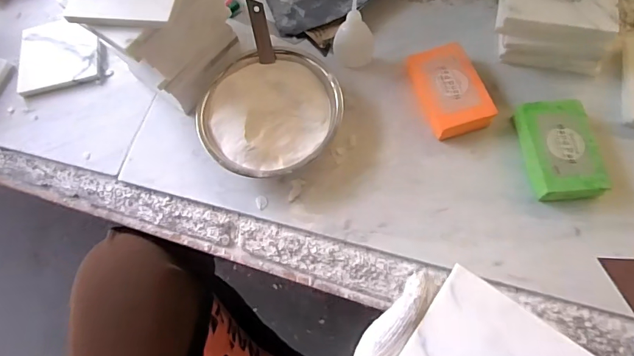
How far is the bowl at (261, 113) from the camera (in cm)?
47.1
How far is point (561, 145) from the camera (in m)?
0.41
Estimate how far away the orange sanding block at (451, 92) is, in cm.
46.7
